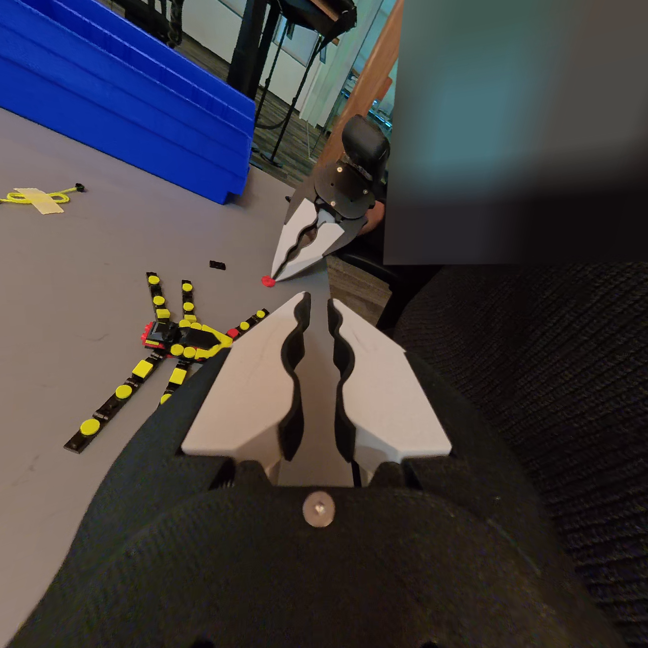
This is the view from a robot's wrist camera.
what depth is the point at x=146, y=19 at
Measure in centimetres. Just the number.
Answer:
228
Need to know if the spider model at x=182, y=338 is further from the camera than the point at x=262, y=525.
Answer:
yes
How far off is the point at x=164, y=2 from whoever took this picture, in centimetres? Just the number.
Answer:
245
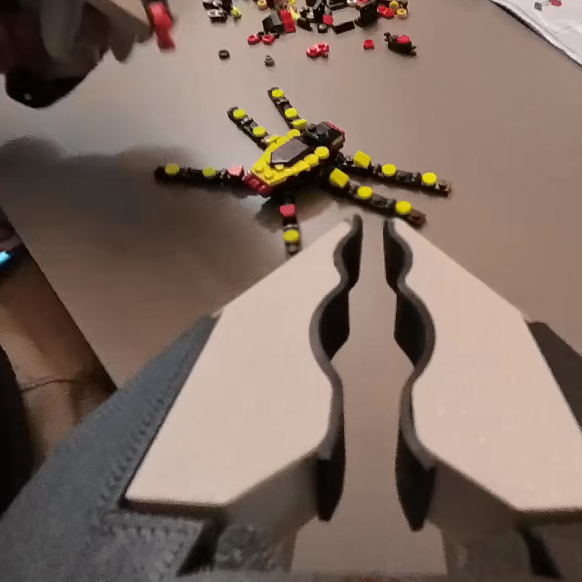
what depth is the point at x=266, y=47 at
Measure in centimetres. Just the number.
Answer:
39
Need to know if the point at x=78, y=514 is further from the camera than the point at x=416, y=177.
Answer:
no
How far off is the point at x=253, y=462 from whoever took this picture, in centimetres? Just the number.
Answer:
7
